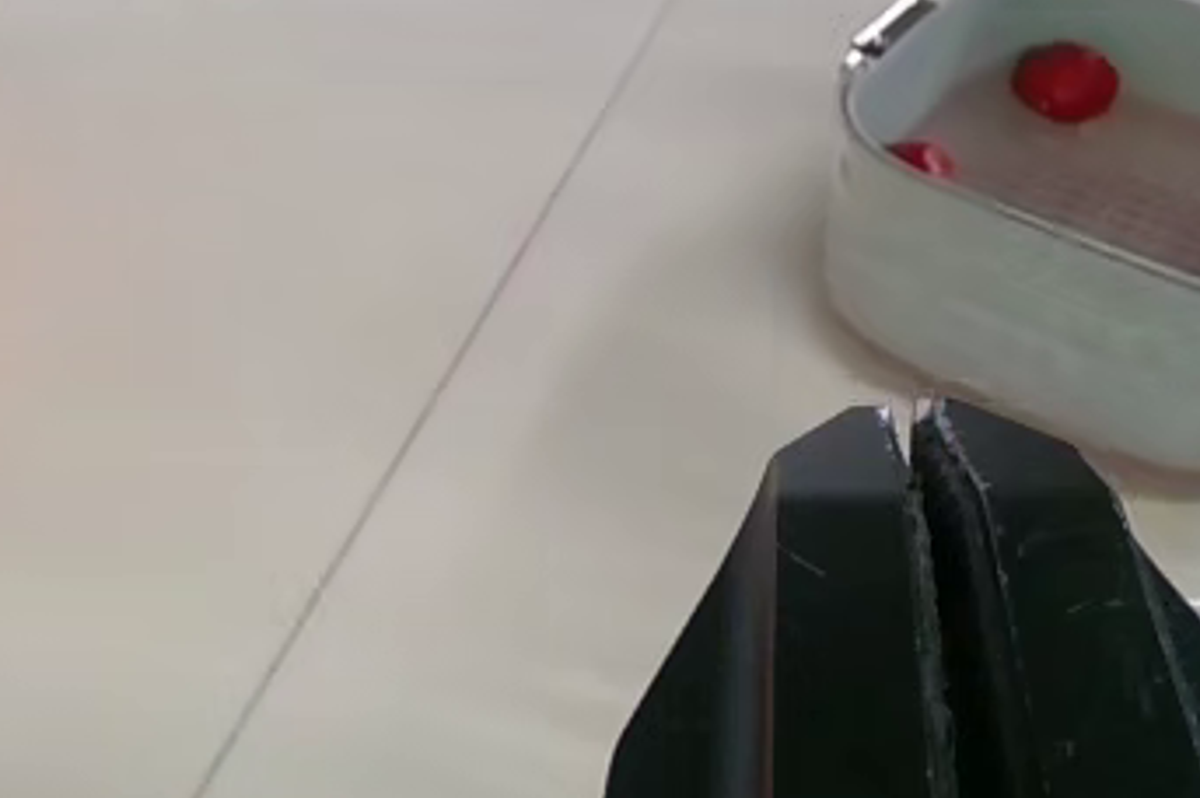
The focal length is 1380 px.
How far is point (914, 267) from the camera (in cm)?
35.5
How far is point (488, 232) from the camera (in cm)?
42.6
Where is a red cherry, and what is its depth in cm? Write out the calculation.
Location: (1065, 82)
Endpoints: (1020, 66), (1113, 97)
Apparent size = √((1113 − 1020)² + (97 − 66)²) = 98 px
Physical size ≈ 3.1 cm
Distance from the camera = focal length × physical size / apparent size = 1380 × 3.1 / 98 = 43.7 cm
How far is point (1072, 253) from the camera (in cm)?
32.5
